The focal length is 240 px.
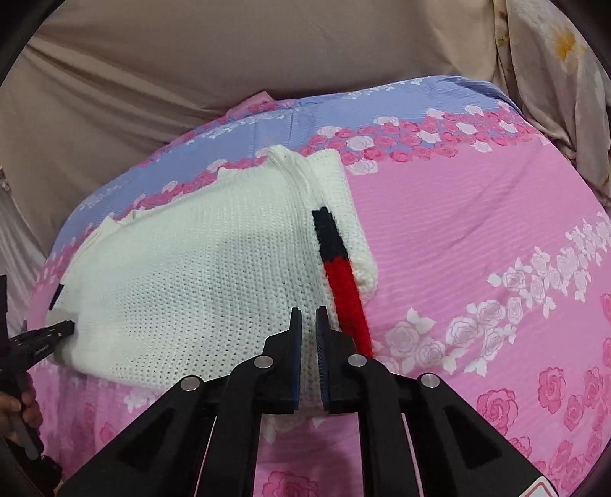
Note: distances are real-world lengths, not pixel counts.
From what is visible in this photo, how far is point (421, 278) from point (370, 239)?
56 mm

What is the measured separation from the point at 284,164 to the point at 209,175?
184mm

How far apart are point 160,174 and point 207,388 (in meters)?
0.476

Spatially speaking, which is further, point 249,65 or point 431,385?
point 249,65

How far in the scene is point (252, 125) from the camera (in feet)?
1.335

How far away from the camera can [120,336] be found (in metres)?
0.150

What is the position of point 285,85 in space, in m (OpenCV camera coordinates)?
(-0.048, -0.375, 0.436)

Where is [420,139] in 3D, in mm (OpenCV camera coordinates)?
(157, -157, 275)

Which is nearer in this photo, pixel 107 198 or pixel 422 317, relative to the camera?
pixel 422 317

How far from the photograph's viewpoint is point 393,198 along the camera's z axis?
223mm

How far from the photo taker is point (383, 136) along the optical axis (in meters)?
0.290

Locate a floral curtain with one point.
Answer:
(553, 77)

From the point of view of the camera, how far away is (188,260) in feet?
0.606

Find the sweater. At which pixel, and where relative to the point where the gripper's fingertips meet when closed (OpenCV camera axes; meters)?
[190,275], offset (-0.095, -0.018, 0.046)

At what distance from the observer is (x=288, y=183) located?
8.55 inches

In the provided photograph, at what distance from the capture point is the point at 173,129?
0.502m

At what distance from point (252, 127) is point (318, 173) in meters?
0.267

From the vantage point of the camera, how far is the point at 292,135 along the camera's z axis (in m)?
0.348
